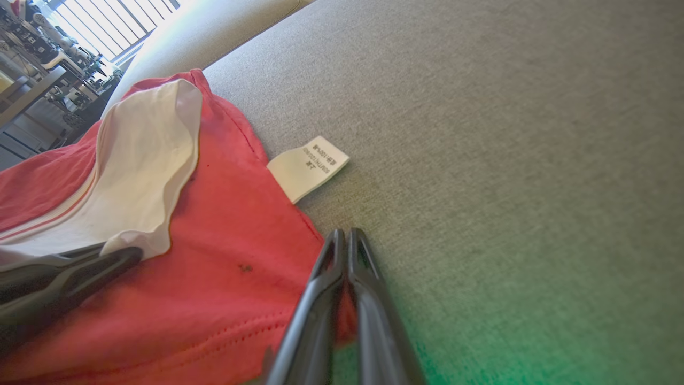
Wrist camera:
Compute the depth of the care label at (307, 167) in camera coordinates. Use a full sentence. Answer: The care label at (307, 167) lies at roughly 11.9 centimetres from the camera.
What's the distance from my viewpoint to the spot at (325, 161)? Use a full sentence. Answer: The distance from the camera to the spot at (325, 161) is 11.7 centimetres.
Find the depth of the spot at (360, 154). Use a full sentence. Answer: The spot at (360, 154) sits 11.5 centimetres from the camera.
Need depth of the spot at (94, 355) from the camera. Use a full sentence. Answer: The z-distance from the camera to the spot at (94, 355) is 10.0 centimetres.
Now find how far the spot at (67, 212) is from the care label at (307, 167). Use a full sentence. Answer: The care label at (307, 167) and the spot at (67, 212) sit about 17.3 centimetres from each other.
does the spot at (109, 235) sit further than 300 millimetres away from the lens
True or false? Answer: False
